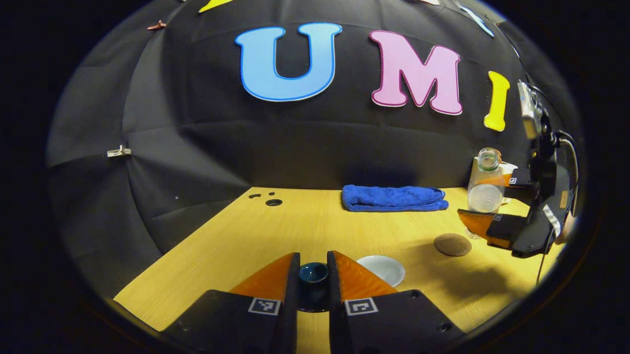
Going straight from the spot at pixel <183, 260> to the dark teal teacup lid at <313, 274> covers 13.1 inches.
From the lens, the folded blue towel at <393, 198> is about 21.4 inches away.
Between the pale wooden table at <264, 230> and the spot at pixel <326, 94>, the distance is 18.3 inches.
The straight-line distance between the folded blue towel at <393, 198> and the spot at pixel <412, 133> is 10.0 inches.
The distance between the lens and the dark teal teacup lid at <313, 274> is 4.1 inches.
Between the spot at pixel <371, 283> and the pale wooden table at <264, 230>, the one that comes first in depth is the spot at pixel <371, 283>.
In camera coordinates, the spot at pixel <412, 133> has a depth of 20.3 inches.
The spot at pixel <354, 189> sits 23.7 inches from the camera.
